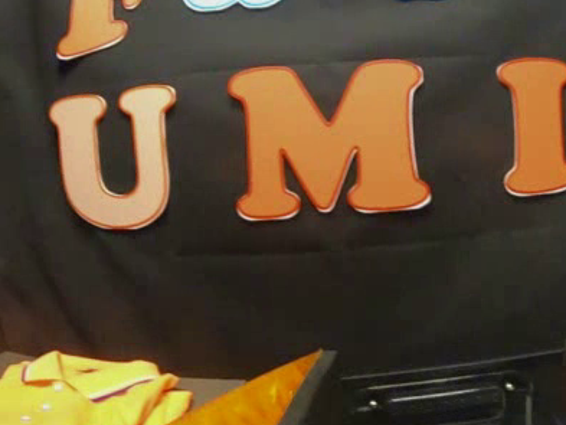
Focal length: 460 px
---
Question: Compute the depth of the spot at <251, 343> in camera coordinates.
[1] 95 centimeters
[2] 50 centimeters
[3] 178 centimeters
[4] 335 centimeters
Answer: [1]

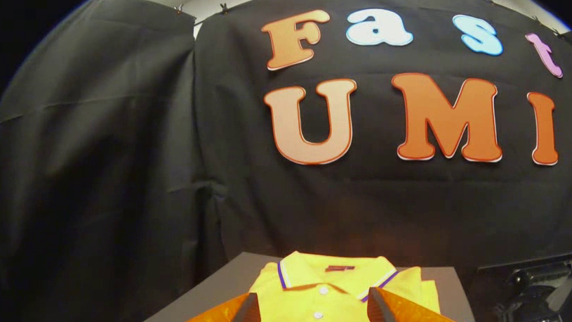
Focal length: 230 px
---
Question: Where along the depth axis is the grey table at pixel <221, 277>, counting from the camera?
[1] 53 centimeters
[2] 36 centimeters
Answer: [2]

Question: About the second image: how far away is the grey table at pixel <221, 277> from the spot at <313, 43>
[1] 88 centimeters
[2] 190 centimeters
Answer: [1]

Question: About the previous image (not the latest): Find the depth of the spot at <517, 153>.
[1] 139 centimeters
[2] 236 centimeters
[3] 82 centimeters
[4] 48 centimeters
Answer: [3]

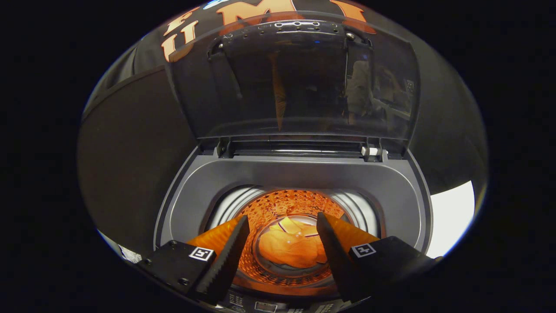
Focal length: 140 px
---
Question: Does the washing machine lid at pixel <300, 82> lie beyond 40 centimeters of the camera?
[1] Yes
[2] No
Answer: [2]

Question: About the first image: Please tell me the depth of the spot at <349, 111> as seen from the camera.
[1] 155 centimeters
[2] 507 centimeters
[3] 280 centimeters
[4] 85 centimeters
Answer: [4]

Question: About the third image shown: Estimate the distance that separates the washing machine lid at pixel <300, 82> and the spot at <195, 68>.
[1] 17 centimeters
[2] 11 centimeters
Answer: [1]

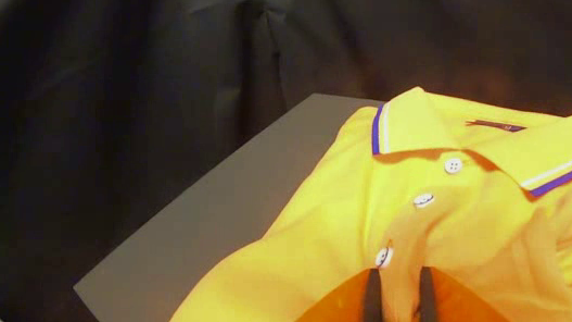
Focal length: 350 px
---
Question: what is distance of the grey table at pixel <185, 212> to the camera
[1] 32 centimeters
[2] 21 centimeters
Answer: [1]

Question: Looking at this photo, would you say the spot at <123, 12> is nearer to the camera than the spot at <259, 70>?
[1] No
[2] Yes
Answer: [2]

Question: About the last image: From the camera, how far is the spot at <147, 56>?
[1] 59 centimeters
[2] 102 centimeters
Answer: [1]

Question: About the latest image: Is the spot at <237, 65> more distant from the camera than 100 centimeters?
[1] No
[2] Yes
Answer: [1]

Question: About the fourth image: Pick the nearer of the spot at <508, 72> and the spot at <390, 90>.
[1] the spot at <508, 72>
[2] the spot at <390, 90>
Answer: [1]

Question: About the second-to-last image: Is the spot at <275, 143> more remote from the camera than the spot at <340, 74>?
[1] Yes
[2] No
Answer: [1]

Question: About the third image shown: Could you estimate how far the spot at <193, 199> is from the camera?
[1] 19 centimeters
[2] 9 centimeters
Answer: [1]

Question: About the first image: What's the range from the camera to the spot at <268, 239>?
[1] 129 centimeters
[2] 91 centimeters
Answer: [2]

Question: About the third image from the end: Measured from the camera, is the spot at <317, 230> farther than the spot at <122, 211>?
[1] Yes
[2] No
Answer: [1]

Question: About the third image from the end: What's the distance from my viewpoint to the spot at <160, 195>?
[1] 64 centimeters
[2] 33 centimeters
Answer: [1]

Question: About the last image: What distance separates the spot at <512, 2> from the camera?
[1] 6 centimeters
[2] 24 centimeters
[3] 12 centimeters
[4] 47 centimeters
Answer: [4]

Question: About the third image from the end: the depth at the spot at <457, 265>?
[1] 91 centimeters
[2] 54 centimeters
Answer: [2]

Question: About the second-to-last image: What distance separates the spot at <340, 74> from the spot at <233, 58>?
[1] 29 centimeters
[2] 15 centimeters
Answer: [2]

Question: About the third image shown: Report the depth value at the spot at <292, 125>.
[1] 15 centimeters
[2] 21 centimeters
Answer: [2]

